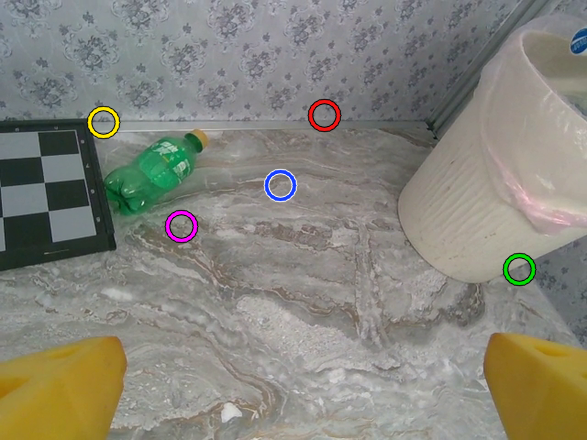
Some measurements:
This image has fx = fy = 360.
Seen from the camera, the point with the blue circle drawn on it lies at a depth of 57.6 cm.
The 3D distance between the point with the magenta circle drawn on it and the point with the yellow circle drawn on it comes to 22.2 cm.
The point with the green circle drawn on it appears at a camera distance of 65.6 cm.
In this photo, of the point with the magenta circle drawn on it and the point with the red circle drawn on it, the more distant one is the point with the red circle drawn on it.
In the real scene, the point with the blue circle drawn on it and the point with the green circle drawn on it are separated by 46.7 cm, point to point.
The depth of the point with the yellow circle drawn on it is 54.3 cm.
